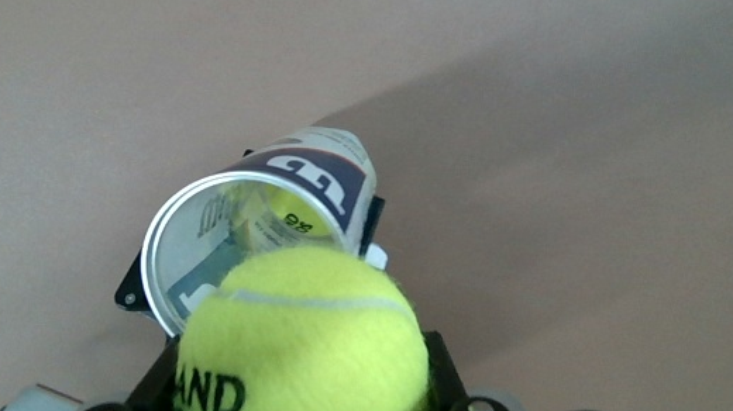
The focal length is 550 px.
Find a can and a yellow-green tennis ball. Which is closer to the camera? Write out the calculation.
Can: pixel (300, 189), depth ≈ 17.6 cm
Yellow-green tennis ball: pixel (300, 396), depth ≈ 10.6 cm
Comparison: 10.6 < 17.6
Closer to the camera: yellow-green tennis ball
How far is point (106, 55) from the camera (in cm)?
38.5
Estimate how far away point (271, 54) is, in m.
0.380
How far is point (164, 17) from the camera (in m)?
0.379
